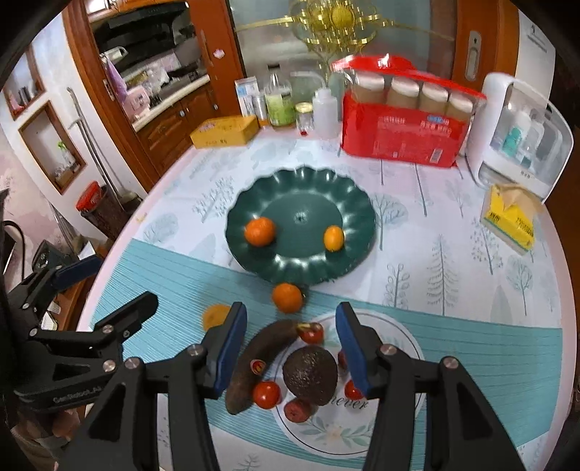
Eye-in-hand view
the spot at x=216, y=165 or the spot at x=287, y=271 nearer camera = the spot at x=287, y=271
range to the spot at x=246, y=238 = 33.3 cm
est. distance the spot at x=246, y=238 to the spot at x=471, y=267 = 37.6 cm
Euclidean distance the spot at x=340, y=402 to the spot at x=216, y=165 = 54.2 cm
